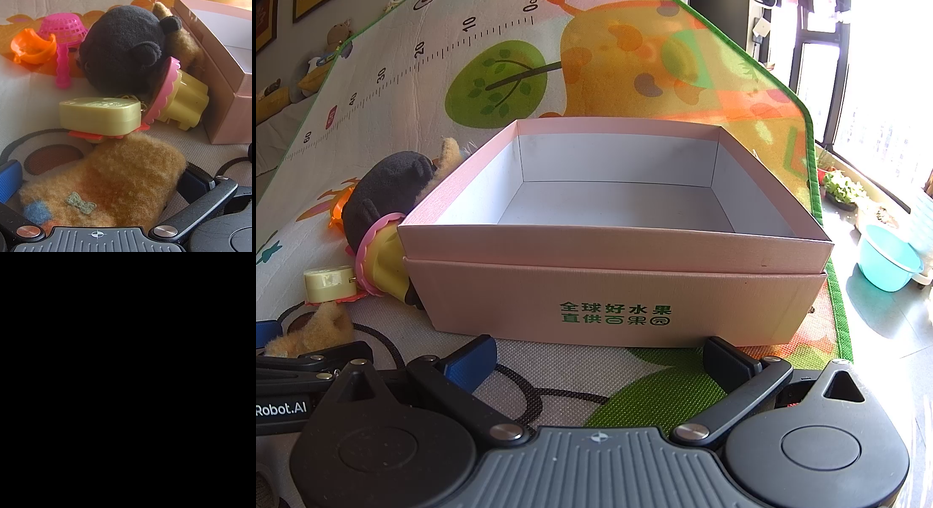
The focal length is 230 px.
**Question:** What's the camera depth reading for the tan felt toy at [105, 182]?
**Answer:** 0.133m

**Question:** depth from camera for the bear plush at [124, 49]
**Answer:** 0.167m

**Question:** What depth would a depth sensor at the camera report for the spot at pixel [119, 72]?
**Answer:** 0.173m

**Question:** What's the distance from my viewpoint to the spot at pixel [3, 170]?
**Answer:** 0.111m

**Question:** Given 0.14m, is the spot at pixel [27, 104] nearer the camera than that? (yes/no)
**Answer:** No

